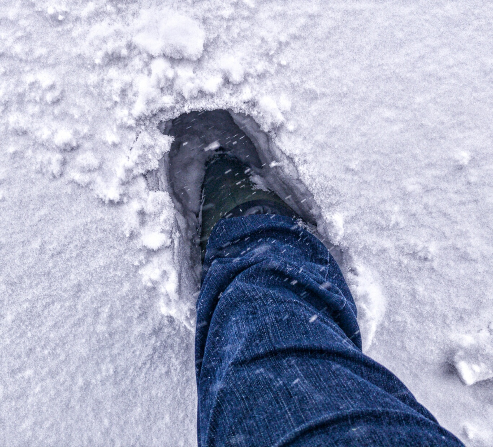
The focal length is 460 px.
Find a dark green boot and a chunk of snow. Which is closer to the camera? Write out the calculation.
Dark green boot: pixel (233, 195), depth ≈ 50.4 cm
Chunk of snow: pixel (169, 34), depth ≈ 45.6 cm
Depths: 45.6 < 50.4
Answer: chunk of snow
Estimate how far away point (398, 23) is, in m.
0.483
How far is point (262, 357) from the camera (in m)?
0.346
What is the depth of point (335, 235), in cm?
49.7
